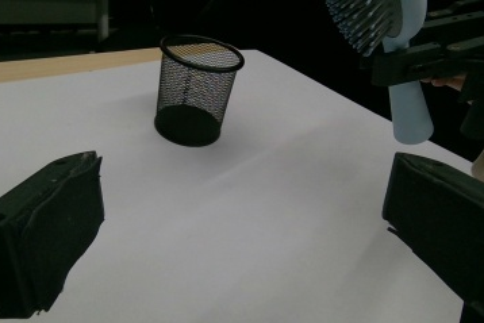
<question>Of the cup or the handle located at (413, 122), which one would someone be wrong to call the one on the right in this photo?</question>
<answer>the cup</answer>
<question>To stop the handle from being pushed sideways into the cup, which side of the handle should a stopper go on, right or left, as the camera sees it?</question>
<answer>left</answer>
